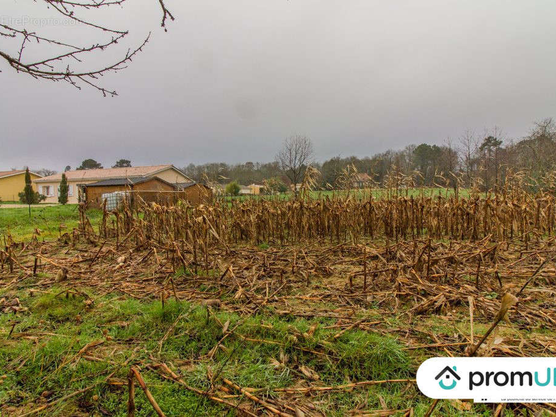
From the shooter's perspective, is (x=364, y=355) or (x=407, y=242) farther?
(x=407, y=242)

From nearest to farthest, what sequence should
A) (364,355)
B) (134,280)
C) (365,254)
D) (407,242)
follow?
(364,355)
(365,254)
(134,280)
(407,242)

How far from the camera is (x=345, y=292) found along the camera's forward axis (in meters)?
3.17

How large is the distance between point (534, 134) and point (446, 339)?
75.1 feet

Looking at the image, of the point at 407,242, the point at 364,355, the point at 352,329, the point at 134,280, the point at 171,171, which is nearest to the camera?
the point at 364,355

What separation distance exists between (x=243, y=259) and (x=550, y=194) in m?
7.85

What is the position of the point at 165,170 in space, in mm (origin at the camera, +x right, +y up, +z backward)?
(-12604, 4334, -32779)

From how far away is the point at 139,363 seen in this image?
6.81 feet

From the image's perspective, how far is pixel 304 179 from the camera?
5936 millimetres

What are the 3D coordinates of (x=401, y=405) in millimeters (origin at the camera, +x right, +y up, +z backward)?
(716, -1135, -1601)

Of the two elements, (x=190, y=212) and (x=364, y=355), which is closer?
(x=364, y=355)

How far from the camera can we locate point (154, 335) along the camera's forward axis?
250cm

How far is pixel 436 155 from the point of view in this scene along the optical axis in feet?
108

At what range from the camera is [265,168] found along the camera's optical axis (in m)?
16.4

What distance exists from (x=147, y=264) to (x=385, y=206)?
16.3 ft

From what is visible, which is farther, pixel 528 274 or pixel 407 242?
pixel 407 242

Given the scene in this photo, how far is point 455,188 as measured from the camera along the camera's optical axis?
20.8 ft

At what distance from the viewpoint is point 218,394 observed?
1.75 meters

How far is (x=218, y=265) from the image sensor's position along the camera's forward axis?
4.25 m

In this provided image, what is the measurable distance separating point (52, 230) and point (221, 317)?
973cm

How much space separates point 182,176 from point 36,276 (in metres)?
33.8

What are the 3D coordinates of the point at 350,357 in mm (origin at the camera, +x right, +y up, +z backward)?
(523, -1064, -2004)

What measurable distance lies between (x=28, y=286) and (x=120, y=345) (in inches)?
96.9
